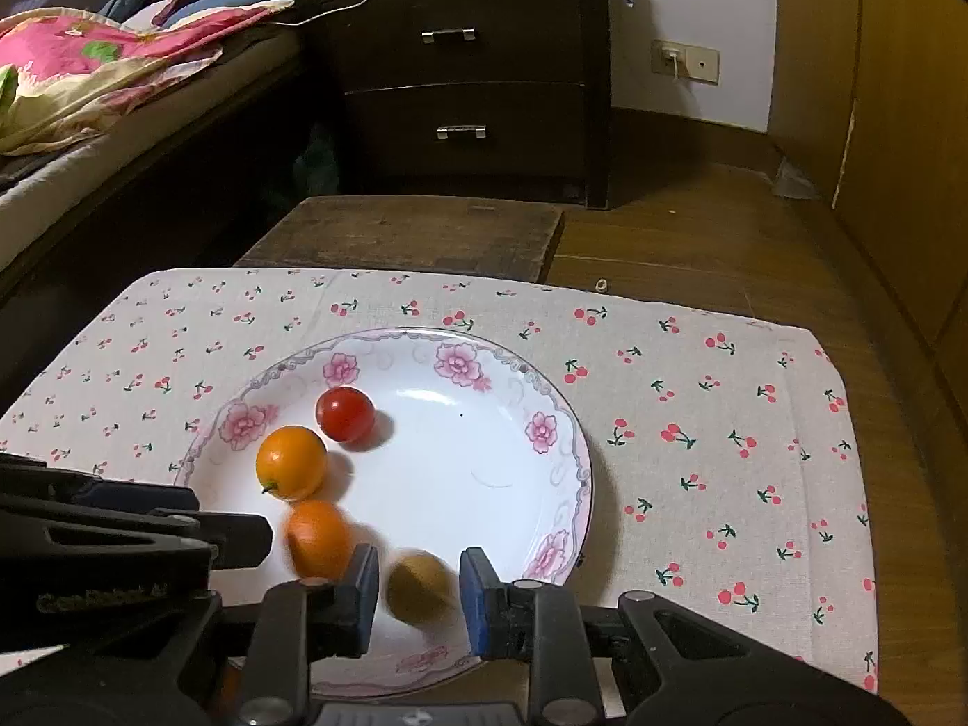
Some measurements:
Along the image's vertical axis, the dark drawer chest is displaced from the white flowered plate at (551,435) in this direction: up.
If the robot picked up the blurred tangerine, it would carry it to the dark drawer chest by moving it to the right in the frame.
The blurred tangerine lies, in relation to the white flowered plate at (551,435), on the left side of it in the image.
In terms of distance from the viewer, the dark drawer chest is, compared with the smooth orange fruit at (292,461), farther.
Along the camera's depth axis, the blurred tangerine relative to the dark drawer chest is closer.
